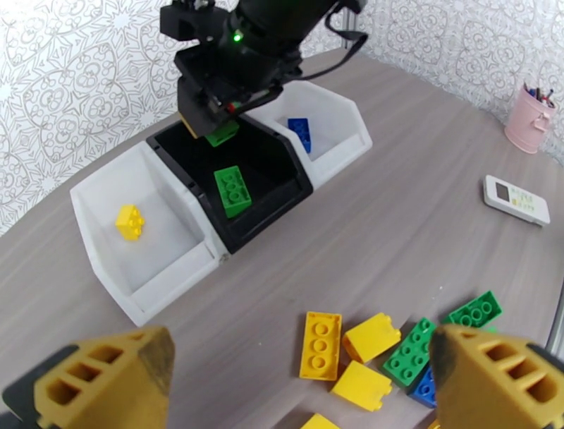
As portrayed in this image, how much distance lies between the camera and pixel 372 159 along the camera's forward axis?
41.5 centimetres

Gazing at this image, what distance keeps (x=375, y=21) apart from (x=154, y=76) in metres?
0.596

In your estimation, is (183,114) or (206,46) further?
(183,114)

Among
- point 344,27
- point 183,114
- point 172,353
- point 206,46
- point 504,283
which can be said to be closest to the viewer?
point 172,353

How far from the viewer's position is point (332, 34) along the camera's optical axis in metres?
0.726

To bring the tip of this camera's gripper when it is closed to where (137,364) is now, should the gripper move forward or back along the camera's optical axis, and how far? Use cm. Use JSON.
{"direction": "back", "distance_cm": 2.3}

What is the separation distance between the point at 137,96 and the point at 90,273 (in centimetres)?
33.8

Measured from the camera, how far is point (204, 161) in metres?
0.411

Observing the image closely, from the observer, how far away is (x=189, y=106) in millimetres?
235

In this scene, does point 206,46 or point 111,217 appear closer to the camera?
point 206,46

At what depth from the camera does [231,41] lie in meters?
0.176

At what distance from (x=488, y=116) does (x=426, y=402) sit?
23.06 inches

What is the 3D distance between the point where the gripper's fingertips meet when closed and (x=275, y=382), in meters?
0.175

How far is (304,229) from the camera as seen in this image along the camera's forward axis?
336mm

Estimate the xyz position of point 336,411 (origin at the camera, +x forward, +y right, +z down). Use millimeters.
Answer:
(207, 37, 179)

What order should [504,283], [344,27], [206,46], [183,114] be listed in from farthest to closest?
[344,27]
[504,283]
[183,114]
[206,46]

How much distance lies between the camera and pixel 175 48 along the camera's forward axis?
466mm

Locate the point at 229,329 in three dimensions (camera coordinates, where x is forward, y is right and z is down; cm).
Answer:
(26.1, -6.2, 11.8)

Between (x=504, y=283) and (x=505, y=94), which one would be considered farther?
(x=505, y=94)

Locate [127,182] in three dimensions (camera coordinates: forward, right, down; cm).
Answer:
(33.2, -21.4, -2.9)

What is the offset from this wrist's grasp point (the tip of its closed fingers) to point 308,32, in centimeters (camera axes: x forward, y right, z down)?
(7.6, 0.7, -16.0)

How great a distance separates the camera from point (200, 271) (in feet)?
0.873

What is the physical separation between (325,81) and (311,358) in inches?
20.82

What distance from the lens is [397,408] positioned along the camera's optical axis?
0.666 ft

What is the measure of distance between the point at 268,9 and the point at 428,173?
334mm

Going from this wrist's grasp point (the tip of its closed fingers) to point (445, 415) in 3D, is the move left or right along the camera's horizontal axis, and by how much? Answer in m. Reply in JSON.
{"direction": "right", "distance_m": 0.049}

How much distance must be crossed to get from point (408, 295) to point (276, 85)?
23.9cm
